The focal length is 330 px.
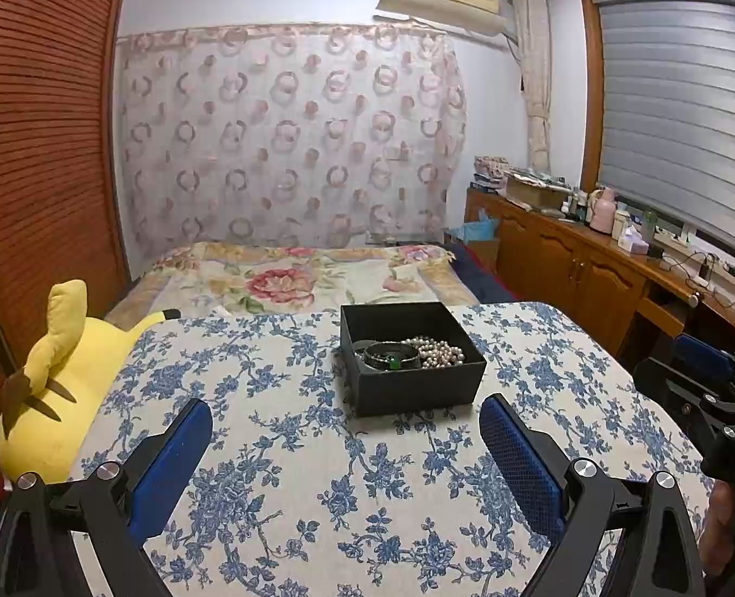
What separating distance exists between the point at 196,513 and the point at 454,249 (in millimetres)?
1590

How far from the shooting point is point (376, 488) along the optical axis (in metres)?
0.24

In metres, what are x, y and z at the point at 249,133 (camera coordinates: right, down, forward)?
(-0.718, -1.034, 1.799)

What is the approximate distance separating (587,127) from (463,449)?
217.7 centimetres

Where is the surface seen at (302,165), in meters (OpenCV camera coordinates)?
(-0.402, -0.849, 1.983)

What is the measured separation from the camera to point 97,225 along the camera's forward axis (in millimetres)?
872

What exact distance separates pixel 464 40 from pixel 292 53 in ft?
4.02

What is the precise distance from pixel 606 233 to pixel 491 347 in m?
1.55

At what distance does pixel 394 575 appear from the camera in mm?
171

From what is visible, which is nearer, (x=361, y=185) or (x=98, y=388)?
(x=98, y=388)

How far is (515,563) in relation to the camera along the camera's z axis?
17.2cm

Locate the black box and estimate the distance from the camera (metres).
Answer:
(418, 387), 0.301 metres

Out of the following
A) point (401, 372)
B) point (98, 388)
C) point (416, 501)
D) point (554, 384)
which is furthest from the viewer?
point (98, 388)

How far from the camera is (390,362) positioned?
33.4cm

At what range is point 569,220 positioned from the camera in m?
1.59

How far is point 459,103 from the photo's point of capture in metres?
1.99

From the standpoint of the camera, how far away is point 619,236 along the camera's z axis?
1.33 meters

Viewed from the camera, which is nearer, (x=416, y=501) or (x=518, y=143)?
(x=416, y=501)

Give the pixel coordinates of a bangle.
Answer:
[391,355]

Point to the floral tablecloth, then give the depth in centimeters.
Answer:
(293, 506), 21.6 centimeters
